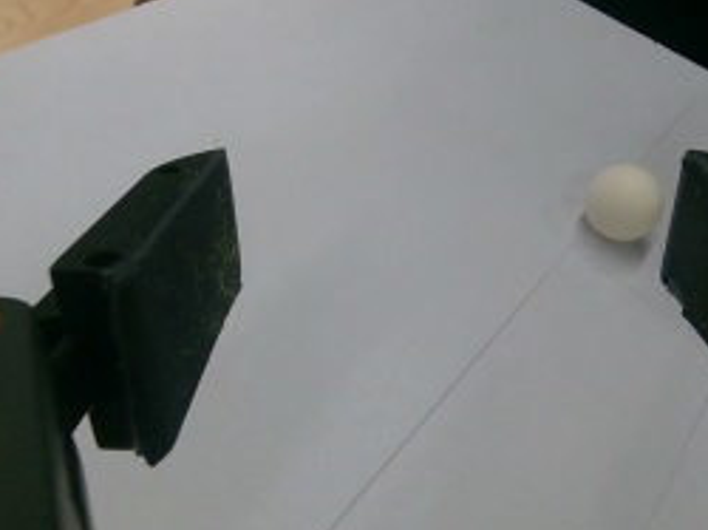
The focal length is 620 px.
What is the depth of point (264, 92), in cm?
35.5
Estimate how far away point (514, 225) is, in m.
0.326
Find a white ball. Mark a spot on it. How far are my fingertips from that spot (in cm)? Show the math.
Where the fingertips would meet: pixel (440, 217), depth ≈ 10.8 cm
White ball: pixel (624, 208), depth ≈ 30.8 cm
Ahead = object depth - fingertip depth = 30.8 - 10.8 = 20.0 cm
Right of the fingertips ≈ 10.1 cm
Down from the fingertips ≈ -1.3 cm
Total distance = √(ahead² + right² + down²) = √(20.0² + 10.1² + (-1.3)²) = 22.4 cm
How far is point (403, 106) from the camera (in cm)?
37.2
